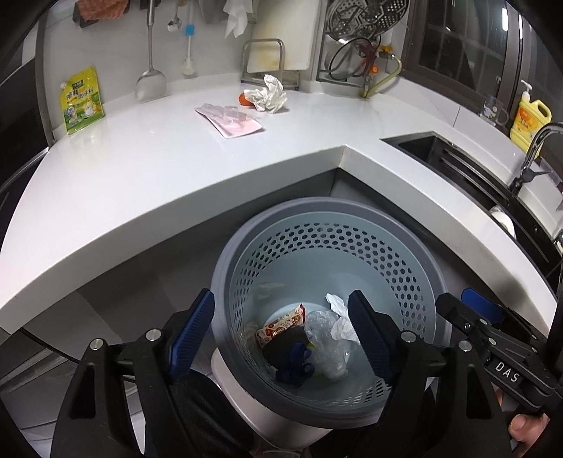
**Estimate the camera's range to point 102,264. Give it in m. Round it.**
approx. 0.14 m

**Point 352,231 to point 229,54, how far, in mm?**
approx. 713 mm

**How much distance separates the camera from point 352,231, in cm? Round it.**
approx. 31 cm

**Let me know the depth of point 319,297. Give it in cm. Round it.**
approx. 41 cm

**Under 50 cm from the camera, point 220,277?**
yes

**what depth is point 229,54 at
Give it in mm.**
approx. 532 mm

